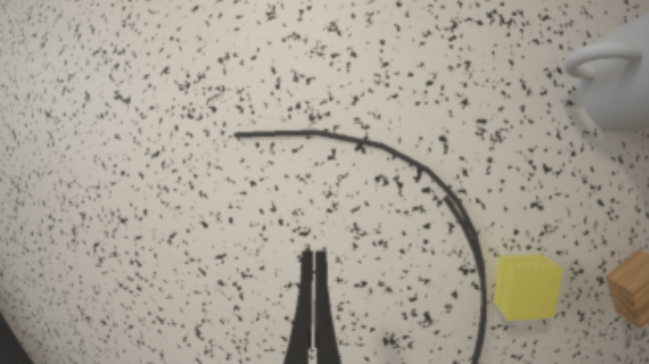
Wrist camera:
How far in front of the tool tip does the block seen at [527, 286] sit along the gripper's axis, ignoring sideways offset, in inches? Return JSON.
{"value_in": 0.7}
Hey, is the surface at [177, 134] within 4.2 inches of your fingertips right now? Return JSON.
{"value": false}
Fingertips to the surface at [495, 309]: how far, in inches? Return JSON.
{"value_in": 7.0}
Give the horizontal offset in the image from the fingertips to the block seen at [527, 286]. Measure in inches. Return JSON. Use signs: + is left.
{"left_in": -5.7}
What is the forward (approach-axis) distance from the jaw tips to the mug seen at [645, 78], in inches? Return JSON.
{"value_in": 1.5}
